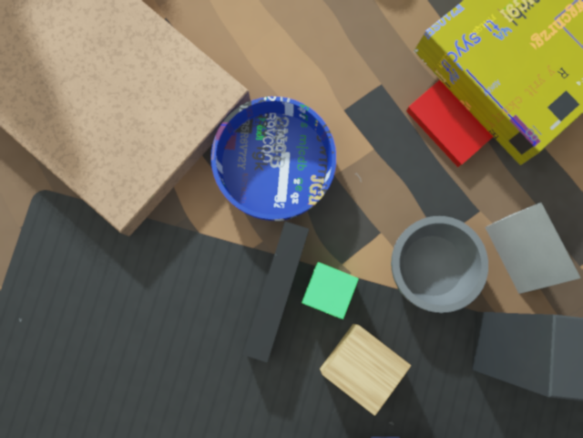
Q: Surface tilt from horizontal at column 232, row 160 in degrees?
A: about 0°
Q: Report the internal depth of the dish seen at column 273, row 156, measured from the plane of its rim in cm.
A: about 2.0 cm
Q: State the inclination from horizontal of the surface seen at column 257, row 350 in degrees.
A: about 0°
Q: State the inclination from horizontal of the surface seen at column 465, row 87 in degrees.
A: about 82°
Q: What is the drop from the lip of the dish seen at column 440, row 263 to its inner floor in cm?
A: about 1.9 cm
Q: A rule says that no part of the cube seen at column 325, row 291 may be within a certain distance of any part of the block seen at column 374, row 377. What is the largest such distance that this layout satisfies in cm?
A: about 0.8 cm
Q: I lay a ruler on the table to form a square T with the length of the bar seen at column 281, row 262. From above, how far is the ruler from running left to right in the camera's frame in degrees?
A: about 17°
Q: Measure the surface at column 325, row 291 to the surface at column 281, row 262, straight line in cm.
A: about 2.9 cm
